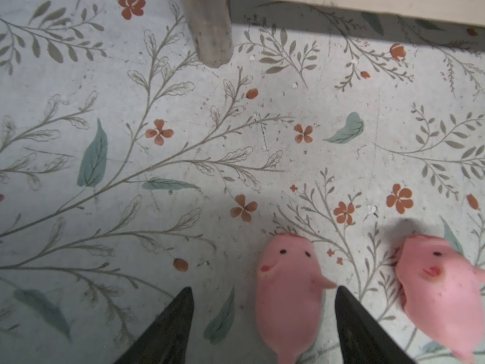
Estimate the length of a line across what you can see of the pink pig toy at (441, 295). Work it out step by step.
Physical size ≈ 3.9 cm
Edges: (426, 335), (458, 252)
Size in the image = √((458 - 426)² + (335 - 252)²) = 89 px
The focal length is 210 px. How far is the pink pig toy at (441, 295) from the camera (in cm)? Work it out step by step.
Depth = focal length × physical size / size in the image = 210 × 3.9 / 89 = 9.2 cm
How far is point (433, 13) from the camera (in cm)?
7.9
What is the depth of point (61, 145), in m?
0.11
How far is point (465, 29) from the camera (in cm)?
14.7
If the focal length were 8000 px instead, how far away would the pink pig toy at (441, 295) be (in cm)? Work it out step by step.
Depth = focal length × physical size / size in the image = 8000 × 3.9 / 89 = 350.6 cm
